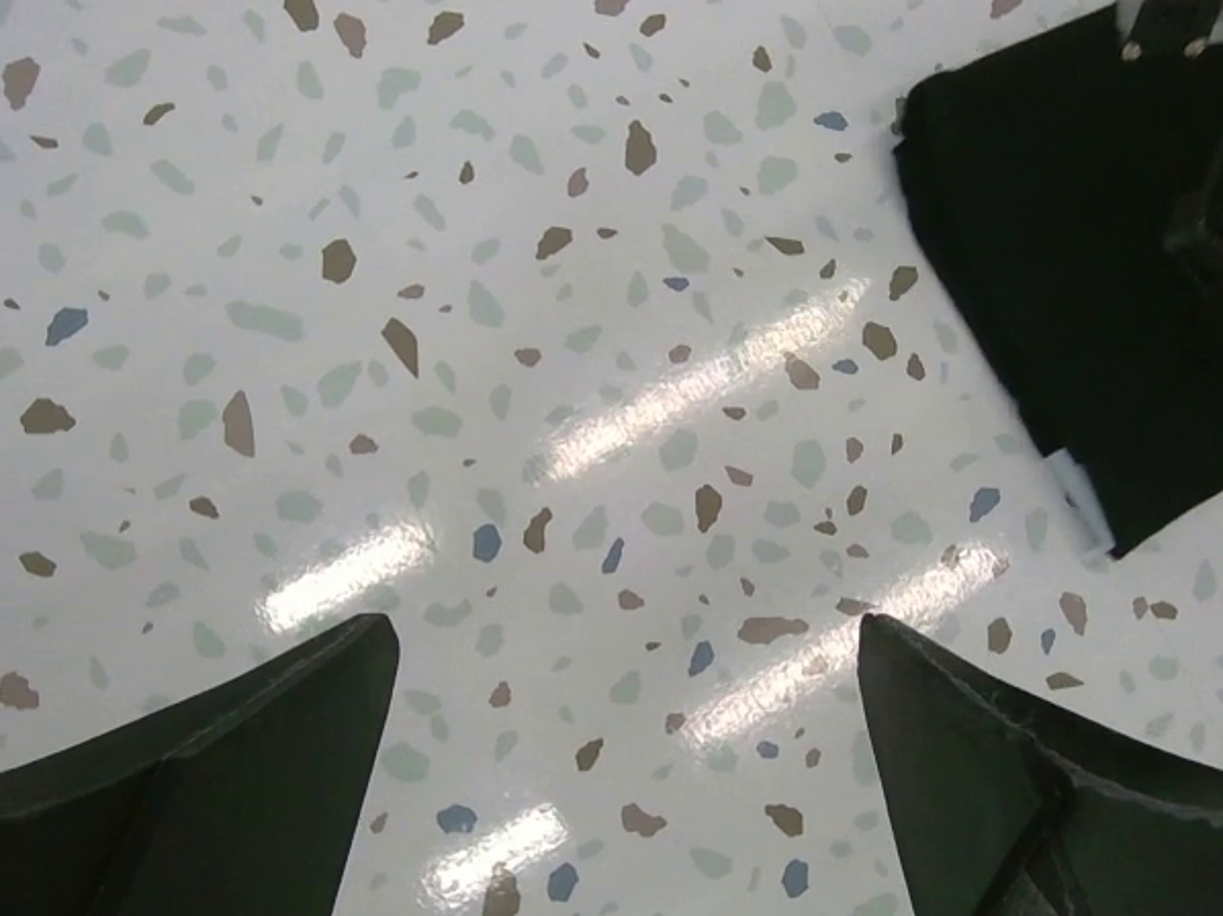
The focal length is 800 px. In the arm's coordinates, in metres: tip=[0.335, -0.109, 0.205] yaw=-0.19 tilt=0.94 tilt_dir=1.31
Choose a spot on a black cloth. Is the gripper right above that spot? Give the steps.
Black cloth: pixel (1048, 158)
Going straight down, the gripper lands at: (599, 595)
Error right in the image ~ 0.208 m
Error up in the image ~ 0.203 m
Image right, in the arm's axes = (cos(yaw), sin(yaw)) = (cos(-0.19), sin(-0.19)) = (0.982, -0.189)
Image up, in the arm's axes = (-sin(yaw), cos(yaw)) = (0.189, 0.982)
Move = error right * image right + error up * image up = 0.208 * (0.982, -0.189) + 0.203 * (0.189, 0.982) = (0.243, 0.160) m
New position = tip + move = (0.335, -0.109) + (0.243, 0.160) = (0.578, 0.051) m
Length of the move = sqrt(0.243**2 + 0.160**2) = 0.291 m
Lined up (within 0.02 m)? 0.291 >= 0.02, so no
